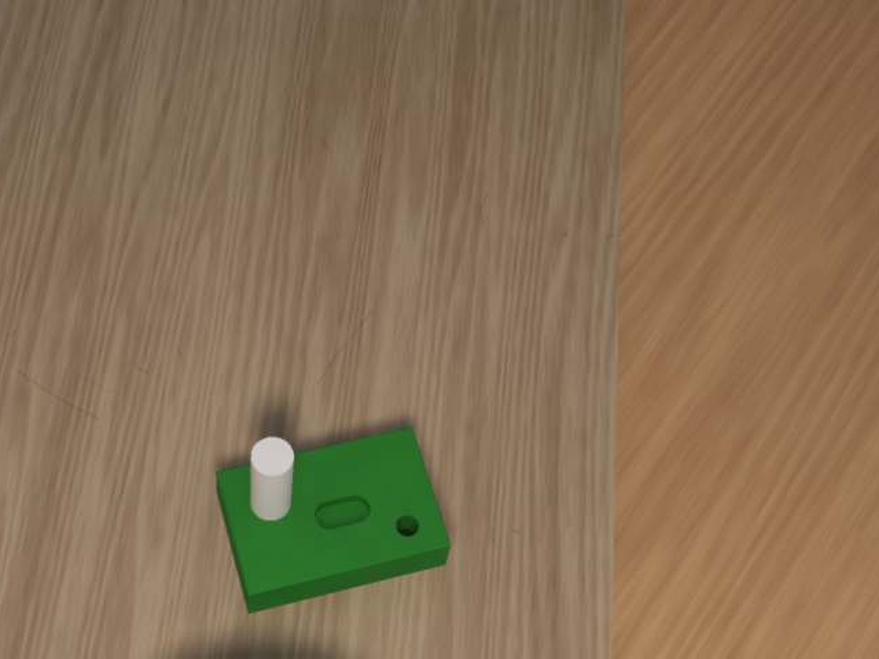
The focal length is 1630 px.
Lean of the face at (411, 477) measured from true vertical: 90°
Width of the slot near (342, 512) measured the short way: 1.0 centimeters
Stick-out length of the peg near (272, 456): 3.4 centimeters
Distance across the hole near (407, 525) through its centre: 0.7 centimeters
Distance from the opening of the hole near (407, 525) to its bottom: 1.1 centimeters
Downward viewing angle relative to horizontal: 60°
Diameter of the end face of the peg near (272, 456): 1.3 centimeters
